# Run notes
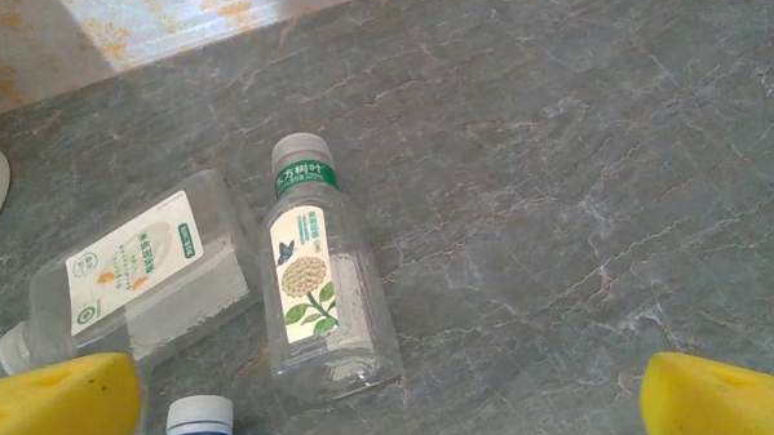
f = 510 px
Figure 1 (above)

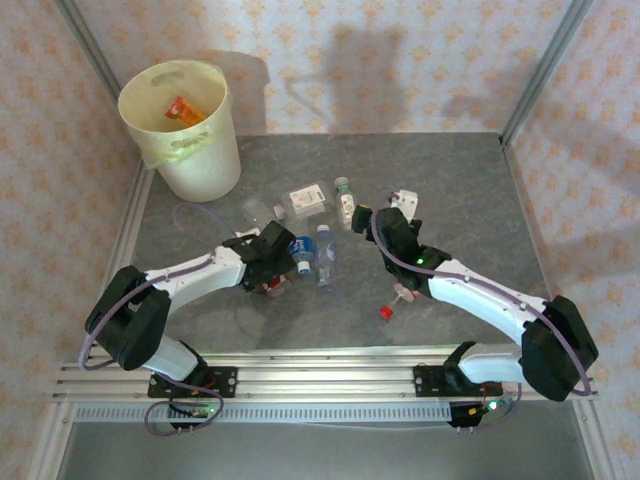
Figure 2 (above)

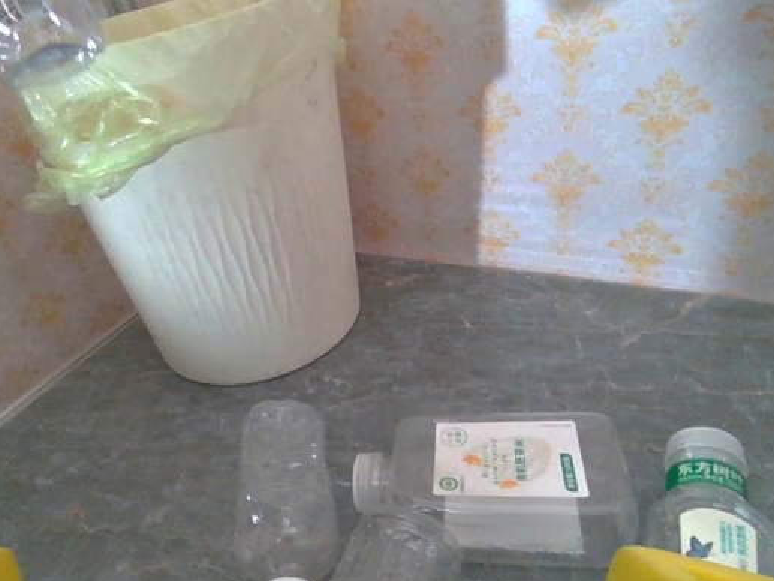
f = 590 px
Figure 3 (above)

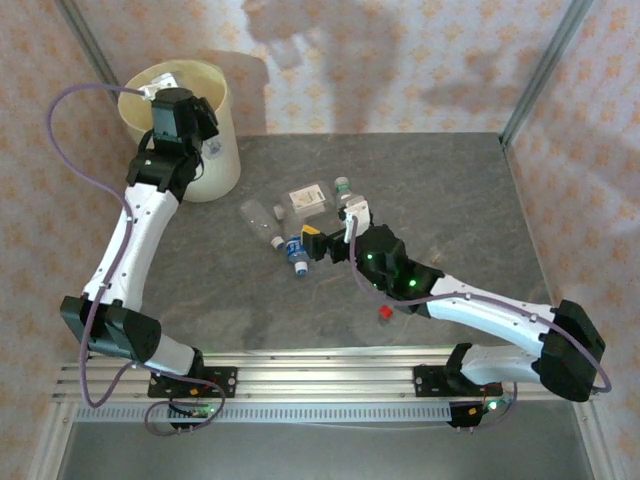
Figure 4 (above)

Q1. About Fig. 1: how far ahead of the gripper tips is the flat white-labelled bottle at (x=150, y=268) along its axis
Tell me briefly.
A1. 7.0 inches from the fingertips.

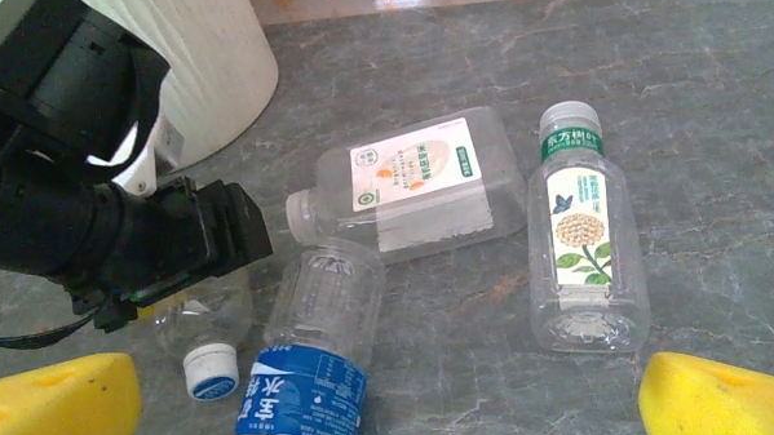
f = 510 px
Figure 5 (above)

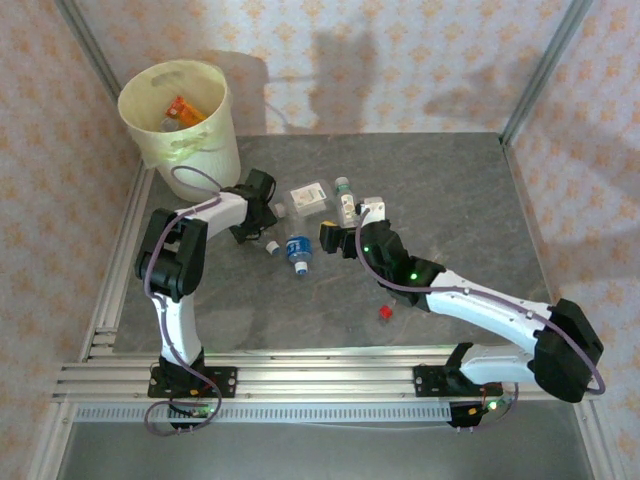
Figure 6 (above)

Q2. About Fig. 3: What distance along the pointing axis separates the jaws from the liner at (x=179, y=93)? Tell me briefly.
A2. The liner at (x=179, y=93): 13.5 inches.

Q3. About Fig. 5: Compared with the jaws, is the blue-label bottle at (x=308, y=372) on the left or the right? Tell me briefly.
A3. Hmm, left.

